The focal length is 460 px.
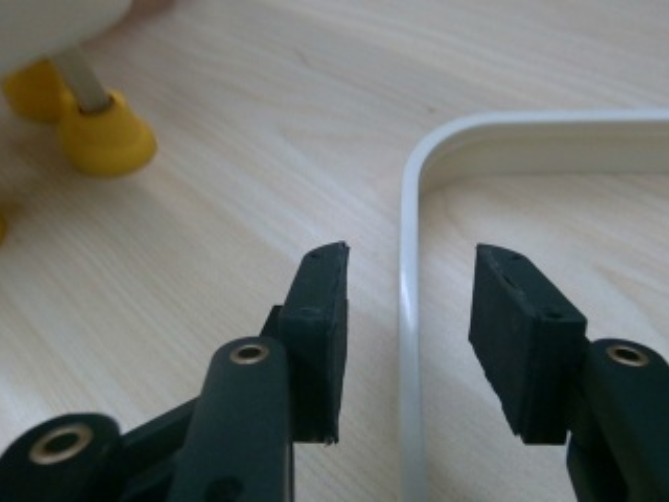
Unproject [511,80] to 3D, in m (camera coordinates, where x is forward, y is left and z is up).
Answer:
(0.236, -0.095, 0.092)

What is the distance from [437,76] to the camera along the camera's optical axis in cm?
24.4

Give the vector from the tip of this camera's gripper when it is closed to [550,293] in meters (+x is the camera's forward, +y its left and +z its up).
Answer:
(-0.036, -0.019, -0.001)

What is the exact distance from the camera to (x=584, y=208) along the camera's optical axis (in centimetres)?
18.0

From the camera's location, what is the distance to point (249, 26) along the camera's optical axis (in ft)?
0.976

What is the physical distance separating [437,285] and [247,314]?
71 mm

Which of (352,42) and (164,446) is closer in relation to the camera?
(164,446)

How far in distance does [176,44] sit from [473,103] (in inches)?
7.43

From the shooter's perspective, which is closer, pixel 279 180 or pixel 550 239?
pixel 550 239

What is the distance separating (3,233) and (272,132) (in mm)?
125

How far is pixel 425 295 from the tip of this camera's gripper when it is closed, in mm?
57

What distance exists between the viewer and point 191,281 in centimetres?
18.1

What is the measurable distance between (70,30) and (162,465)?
0.147 metres

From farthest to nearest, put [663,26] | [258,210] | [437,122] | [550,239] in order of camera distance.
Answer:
[663,26]
[437,122]
[258,210]
[550,239]

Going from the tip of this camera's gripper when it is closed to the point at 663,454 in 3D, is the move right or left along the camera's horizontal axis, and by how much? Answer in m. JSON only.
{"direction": "right", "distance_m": 0.018}

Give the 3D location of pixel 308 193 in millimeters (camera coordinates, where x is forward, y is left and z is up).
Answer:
(202, 11, 25)

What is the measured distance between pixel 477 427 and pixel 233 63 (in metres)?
0.237

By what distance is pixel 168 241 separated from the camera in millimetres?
195

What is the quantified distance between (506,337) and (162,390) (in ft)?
0.396

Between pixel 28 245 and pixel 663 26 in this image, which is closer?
pixel 28 245

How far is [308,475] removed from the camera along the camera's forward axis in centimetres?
13.4

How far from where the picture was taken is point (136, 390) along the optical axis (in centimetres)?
15.7

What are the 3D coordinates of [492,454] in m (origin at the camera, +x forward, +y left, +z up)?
(0.131, -0.047, -0.060)

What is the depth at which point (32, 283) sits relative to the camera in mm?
189

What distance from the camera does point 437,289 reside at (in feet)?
0.545

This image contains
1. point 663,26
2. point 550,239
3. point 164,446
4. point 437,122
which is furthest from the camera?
point 663,26

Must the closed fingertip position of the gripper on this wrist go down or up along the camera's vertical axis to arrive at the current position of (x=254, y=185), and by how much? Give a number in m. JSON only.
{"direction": "up", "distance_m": 0.036}
